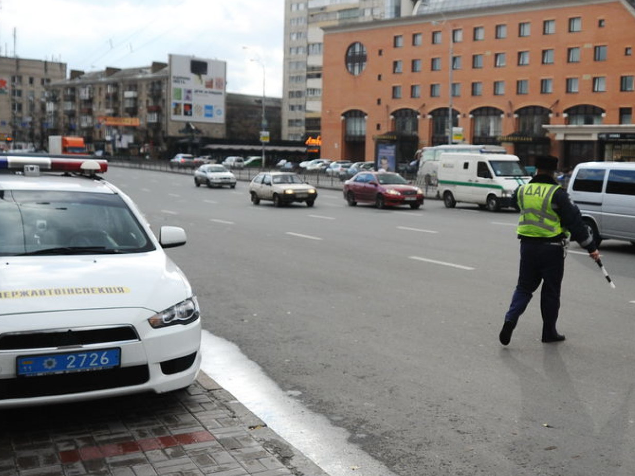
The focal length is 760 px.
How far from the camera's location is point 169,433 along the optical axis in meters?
4.71

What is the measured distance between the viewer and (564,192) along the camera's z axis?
6.97 m

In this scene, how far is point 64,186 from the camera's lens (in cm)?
646

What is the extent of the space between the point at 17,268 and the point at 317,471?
2445 mm

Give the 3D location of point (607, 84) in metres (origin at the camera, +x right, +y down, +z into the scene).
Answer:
(23.68, -12.56, 61.72)

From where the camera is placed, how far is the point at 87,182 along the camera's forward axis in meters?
6.73

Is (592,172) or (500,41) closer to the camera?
(592,172)

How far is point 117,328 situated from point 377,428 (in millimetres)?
1816

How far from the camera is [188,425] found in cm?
485

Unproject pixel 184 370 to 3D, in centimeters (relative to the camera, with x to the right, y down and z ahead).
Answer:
(-88, 88, 504)

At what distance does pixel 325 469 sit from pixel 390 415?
40.4 inches

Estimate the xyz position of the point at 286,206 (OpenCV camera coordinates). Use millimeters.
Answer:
(-1203, -1224, 29303)

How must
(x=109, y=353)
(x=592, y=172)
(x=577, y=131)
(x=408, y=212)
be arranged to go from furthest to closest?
(x=577, y=131) > (x=408, y=212) > (x=592, y=172) > (x=109, y=353)

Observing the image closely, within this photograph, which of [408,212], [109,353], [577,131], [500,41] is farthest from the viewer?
[500,41]

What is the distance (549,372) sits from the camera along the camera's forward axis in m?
6.36

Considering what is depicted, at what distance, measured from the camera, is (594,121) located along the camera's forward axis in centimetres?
6270

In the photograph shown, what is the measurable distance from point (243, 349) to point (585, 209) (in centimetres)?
1089

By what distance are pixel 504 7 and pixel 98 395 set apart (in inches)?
2746

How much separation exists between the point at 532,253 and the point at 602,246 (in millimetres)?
10101

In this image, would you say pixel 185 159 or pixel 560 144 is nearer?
pixel 560 144

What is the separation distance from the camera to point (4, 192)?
6102 mm

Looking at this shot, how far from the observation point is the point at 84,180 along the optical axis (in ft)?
22.6

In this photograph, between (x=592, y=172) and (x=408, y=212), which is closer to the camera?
(x=592, y=172)
